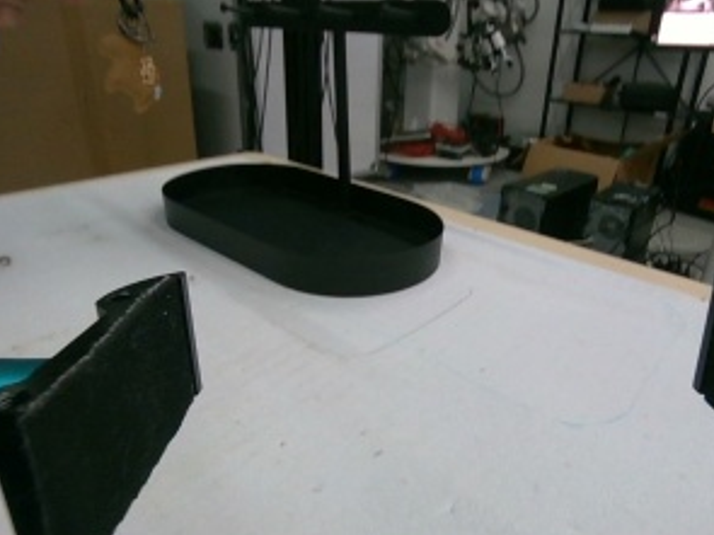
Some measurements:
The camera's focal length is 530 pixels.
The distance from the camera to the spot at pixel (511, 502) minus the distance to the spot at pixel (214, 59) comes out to -2.06 m.
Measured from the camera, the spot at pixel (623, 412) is 0.26 m away.
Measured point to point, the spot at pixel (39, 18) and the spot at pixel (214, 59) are 0.67 m apart.
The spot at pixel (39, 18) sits 1.74 m from the camera.
